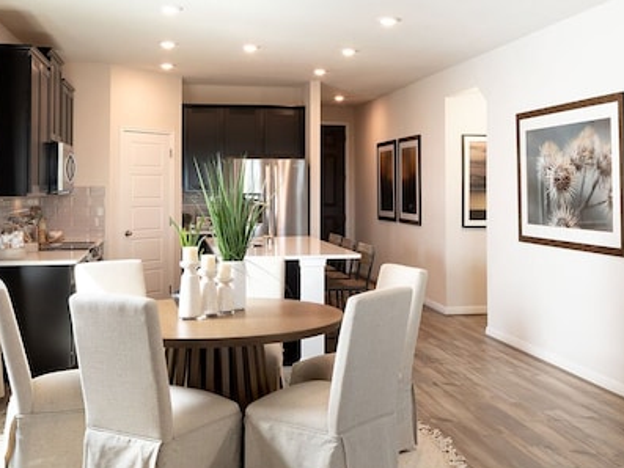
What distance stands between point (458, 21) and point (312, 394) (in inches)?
132

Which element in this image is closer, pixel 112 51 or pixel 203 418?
pixel 203 418

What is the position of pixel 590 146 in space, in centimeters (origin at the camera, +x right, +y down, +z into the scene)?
(191, -60, 512)

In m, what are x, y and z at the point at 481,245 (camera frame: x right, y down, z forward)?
(1.82, 0.13, 8.02)

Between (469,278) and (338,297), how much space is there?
5.74 ft

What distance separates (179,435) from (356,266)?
4.42 meters

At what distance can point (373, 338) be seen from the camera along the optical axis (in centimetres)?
289

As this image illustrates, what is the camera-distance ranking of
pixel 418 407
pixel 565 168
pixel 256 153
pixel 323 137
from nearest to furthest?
pixel 418 407 < pixel 565 168 < pixel 256 153 < pixel 323 137

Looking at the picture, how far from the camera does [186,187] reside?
8.74 metres

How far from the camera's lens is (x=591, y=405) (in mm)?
4590

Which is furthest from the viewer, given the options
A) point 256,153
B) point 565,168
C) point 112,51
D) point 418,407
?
point 256,153

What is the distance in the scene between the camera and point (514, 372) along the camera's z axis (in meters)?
5.44

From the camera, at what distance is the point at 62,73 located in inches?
283

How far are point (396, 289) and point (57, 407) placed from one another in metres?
1.54

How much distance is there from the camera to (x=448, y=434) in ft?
13.3

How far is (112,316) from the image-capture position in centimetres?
272

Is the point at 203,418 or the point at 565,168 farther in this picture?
the point at 565,168

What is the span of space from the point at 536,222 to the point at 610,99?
1279mm

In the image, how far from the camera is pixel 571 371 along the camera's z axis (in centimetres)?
540

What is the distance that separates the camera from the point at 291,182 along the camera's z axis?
869 centimetres

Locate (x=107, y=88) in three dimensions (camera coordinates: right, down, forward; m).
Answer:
(-2.04, -1.45, 7.59)

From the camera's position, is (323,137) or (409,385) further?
(323,137)

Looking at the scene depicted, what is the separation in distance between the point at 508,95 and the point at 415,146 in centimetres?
242
